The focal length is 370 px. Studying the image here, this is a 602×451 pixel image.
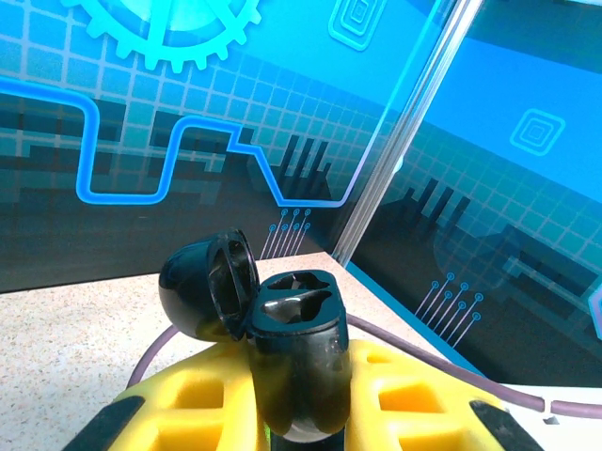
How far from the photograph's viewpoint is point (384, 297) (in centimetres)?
93.6

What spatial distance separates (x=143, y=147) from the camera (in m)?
0.526

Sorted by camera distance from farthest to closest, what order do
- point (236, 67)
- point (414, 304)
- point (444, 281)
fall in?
point (414, 304), point (444, 281), point (236, 67)

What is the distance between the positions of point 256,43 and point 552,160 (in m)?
0.580

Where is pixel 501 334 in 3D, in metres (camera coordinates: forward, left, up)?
(0.758, -0.419, -0.228)

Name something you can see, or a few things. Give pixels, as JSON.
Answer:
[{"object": "open charging case", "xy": [296, 319]}]

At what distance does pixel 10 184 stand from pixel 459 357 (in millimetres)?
866

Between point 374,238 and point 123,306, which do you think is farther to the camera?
point 374,238

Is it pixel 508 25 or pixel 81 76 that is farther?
pixel 508 25

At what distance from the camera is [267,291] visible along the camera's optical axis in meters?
0.087

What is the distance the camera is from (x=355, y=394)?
6.4 centimetres

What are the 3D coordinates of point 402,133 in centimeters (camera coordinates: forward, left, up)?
(87.9, -24.3, 21.9)

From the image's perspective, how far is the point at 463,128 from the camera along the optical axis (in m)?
0.799

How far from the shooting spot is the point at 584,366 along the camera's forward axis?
0.662m

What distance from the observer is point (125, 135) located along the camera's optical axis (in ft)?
1.645

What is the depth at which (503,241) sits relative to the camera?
2.467 feet

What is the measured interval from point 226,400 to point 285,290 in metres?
0.030

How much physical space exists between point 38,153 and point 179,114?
185 mm
